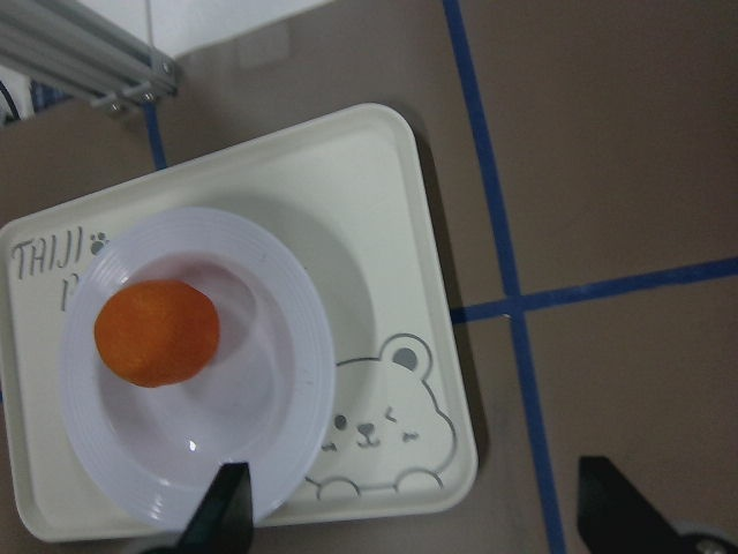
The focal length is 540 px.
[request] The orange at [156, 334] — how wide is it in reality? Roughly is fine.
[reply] Roughly 80 millimeters
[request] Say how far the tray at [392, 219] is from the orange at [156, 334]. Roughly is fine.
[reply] Roughly 166 millimeters
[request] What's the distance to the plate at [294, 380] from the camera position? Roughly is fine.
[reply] Roughly 361 millimeters
